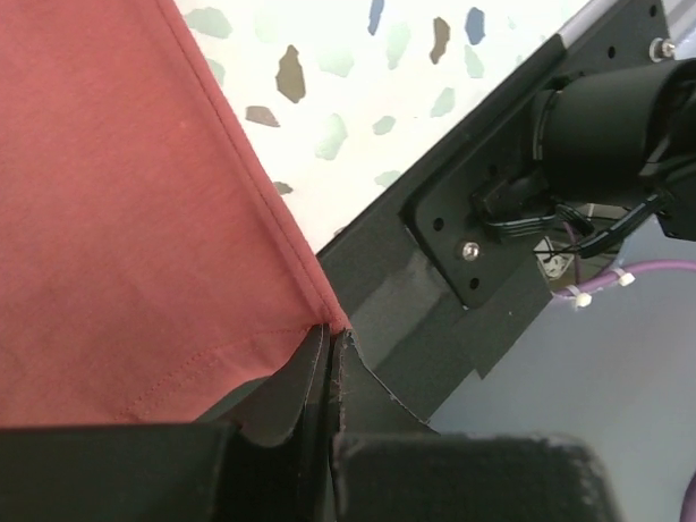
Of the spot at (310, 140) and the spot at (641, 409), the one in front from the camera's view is the spot at (310, 140).
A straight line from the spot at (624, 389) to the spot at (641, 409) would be 4 cm long.
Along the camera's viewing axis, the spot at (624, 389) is 32 cm out.
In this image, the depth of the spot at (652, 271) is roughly 31 cm.
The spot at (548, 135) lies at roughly 21 cm from the camera.
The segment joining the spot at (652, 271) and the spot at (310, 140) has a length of 27 cm.
